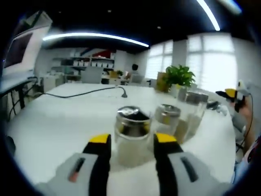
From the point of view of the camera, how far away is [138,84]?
2.719 m

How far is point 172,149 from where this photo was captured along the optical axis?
62 mm

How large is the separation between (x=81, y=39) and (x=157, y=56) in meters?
4.117

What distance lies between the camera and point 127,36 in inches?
121.83

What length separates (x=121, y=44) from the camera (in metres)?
4.339

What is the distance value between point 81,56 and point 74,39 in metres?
1.276

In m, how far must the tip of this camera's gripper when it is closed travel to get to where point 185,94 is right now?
0.124

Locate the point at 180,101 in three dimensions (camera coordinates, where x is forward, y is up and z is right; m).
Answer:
(0.157, -0.010, 0.098)

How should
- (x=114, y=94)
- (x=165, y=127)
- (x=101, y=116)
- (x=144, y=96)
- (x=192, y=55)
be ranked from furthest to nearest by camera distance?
(x=192, y=55) > (x=144, y=96) > (x=114, y=94) > (x=101, y=116) > (x=165, y=127)

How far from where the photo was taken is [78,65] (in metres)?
3.892

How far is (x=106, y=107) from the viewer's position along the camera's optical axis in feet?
1.043

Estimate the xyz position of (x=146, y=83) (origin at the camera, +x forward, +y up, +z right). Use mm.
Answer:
(3308, 519, 537)

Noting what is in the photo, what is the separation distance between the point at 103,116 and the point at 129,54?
18.705ft

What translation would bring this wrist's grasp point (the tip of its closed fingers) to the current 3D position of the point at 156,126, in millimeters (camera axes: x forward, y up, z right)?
(3, 4, 41)

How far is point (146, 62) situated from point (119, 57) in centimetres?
181.3

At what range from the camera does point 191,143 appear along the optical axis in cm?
15.1

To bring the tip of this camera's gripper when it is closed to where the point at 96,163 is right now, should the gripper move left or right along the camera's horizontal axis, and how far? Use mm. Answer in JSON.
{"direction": "left", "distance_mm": 29}

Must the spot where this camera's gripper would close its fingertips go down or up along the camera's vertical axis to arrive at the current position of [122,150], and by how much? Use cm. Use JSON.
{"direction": "down", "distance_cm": 2.0}

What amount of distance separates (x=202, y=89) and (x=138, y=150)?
97.30 inches

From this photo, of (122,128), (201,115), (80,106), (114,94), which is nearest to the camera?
(122,128)

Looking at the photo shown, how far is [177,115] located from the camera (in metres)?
0.115

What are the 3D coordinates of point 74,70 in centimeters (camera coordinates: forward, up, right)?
(397.3, 153.9, -344.0)

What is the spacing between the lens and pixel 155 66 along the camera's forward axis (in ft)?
12.020

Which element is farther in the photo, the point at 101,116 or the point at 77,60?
the point at 77,60

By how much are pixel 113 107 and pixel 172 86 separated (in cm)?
77.6

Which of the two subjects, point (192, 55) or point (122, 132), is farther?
point (192, 55)

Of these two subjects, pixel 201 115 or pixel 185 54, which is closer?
pixel 201 115
